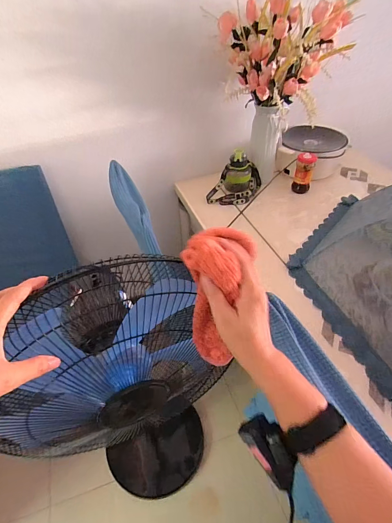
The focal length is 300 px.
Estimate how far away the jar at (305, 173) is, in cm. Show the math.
Edges: (308, 152), (297, 193)
True size ≈ 17.2 cm
Size in pixels = √((308 - 297)² + (193 - 152)²) = 42 px
Depth = focal length · true size / size in pixels = 300 · 17.2 / 42 = 122.9 cm
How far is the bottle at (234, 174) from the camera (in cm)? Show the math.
Edges: (242, 149), (209, 203)
True size ≈ 25.5 cm
Size in pixels = √((242 - 209)² + (203 - 149)²) = 63 px
Depth = focal length · true size / size in pixels = 300 · 25.5 / 63 = 121.4 cm
